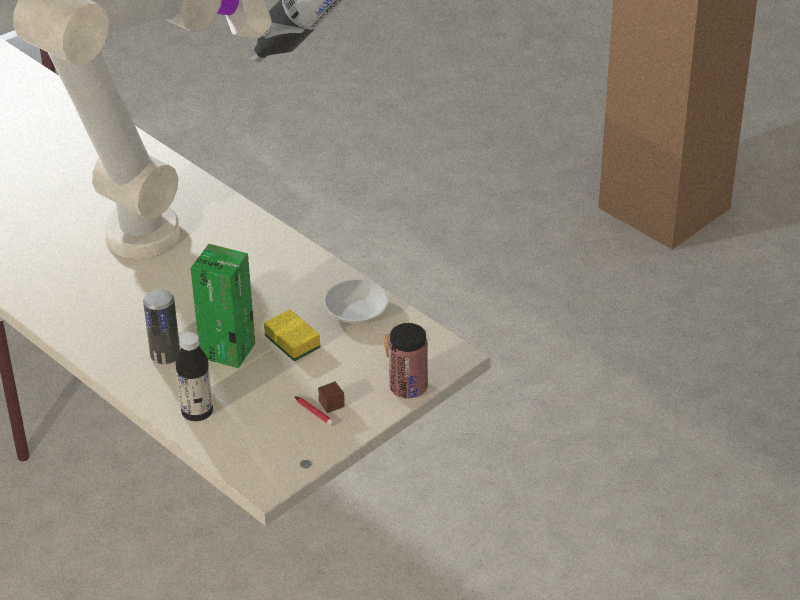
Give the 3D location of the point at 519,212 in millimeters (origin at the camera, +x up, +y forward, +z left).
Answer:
(236, 5160, -323)

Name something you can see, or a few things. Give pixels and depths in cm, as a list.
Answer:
- bowl [356, 300]: 344.1 cm
- sponge [292, 335]: 332.9 cm

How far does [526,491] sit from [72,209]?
51.73 inches

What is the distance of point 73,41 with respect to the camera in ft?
10.271

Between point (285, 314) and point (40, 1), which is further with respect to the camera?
point (285, 314)

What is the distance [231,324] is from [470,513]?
124.5 cm

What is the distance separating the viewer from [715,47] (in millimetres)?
4692

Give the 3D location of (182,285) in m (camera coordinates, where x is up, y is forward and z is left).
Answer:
(0.026, 3.484, 0.397)

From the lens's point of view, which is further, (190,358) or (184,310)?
(184,310)

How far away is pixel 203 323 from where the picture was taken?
327.4 cm

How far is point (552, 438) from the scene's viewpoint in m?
4.503

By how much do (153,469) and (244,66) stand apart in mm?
1679

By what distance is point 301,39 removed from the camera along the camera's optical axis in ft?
12.207

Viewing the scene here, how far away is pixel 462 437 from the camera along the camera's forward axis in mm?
4509

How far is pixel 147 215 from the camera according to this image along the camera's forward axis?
348.2cm

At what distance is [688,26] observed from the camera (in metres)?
4.593

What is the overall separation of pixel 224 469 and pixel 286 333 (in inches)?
12.32

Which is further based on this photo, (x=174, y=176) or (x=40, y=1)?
(x=174, y=176)
